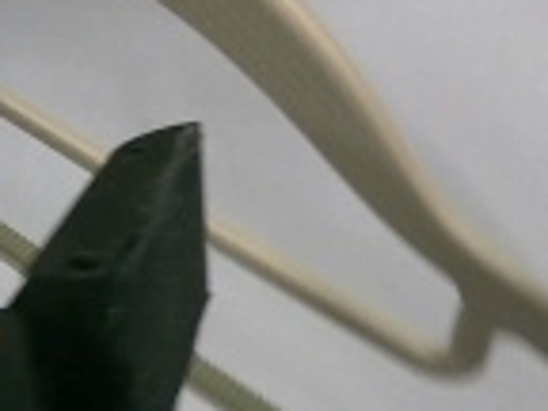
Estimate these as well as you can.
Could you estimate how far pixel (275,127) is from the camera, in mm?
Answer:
About 306 mm.
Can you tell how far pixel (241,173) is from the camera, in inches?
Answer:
About 11.5 in.
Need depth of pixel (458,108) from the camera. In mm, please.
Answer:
About 315 mm.
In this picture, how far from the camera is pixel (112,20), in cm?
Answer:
About 34.1 cm.
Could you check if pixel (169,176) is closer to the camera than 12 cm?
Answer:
Yes.
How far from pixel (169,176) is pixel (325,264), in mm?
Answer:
About 182 mm.
